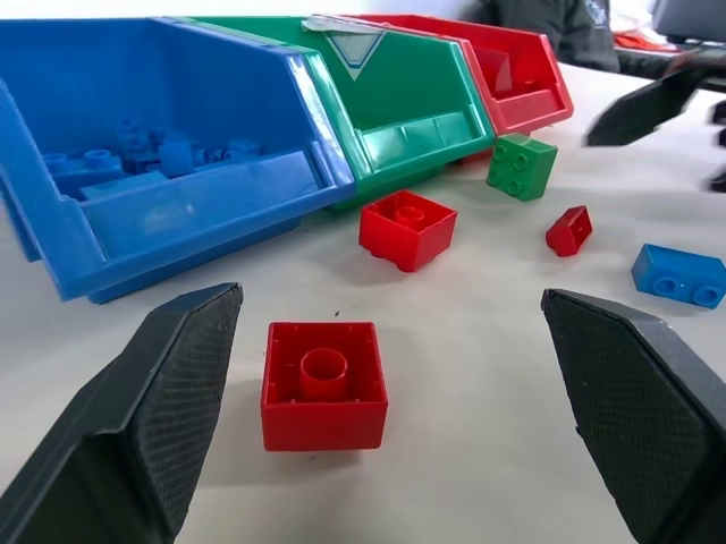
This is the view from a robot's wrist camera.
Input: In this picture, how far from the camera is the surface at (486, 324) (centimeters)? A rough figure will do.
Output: ~18 centimetres
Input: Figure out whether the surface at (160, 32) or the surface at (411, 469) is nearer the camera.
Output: The surface at (411, 469)
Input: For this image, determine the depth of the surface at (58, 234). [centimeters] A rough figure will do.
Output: ~14 centimetres
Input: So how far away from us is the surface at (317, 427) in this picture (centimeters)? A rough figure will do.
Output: ~12 centimetres
